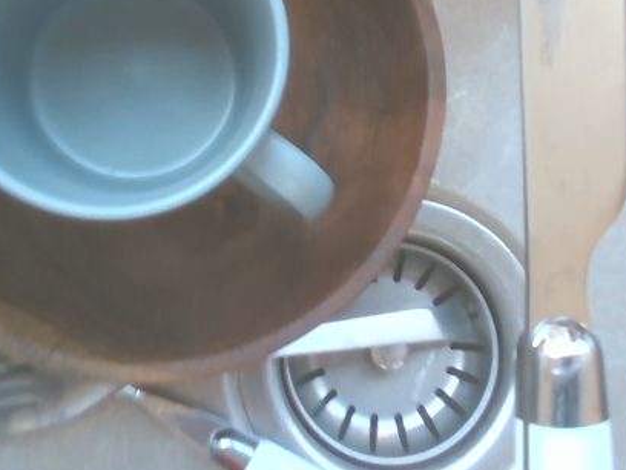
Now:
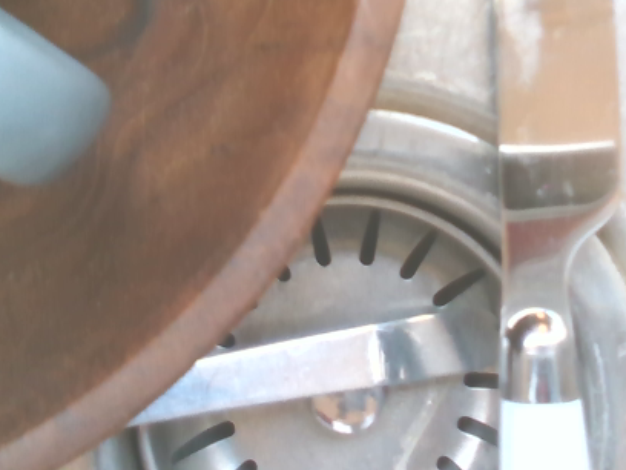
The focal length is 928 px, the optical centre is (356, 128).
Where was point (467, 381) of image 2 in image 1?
[451, 346]
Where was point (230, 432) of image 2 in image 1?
[323, 373]
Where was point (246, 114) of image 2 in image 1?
[360, 198]
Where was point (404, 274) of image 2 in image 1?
[417, 287]
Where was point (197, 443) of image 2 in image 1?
[308, 377]
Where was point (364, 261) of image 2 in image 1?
[395, 279]
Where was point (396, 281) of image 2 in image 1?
[414, 287]
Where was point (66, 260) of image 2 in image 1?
[274, 264]
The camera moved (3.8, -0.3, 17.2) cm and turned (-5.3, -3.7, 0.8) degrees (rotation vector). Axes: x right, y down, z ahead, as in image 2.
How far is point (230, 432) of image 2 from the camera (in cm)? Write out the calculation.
Match in image 1: (323, 373)
Lens distortion: small
With the camera's turn undone = (323, 373) rotated by (5.3, 3.7, -0.8) degrees = (386, 283)
Disparity in x = 386 - 230 = 156 px
Pixels from centre = 386 - 356 = 30 px
Depth = (focal length * move right - pixels from centre * move ahead) / disparity = (928 * 3.8 - 30 * 17.2) / 156 = (3526.4 - 516) / 156 = 3010.4 / 156 = 19.3 cm
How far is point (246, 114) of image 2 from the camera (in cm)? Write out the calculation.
Match in image 1: (360, 198)
Lens distortion: small
With the camera's turn undone = (360, 198) rotated by (5.3, 3.7, -0.8) degrees = (420, 112)
Disparity in x = 420 - 246 = 174 px
Pixels from centre = 420 - 356 = 64 px
Depth = (focal length * move right - pixels from centre * move ahead) / disparity = (928 * 3.8 - 64 * 17.2) / 174 = (3526.4 - 1100.8) / 174 = 2425.6 / 174 = 13.9 cm
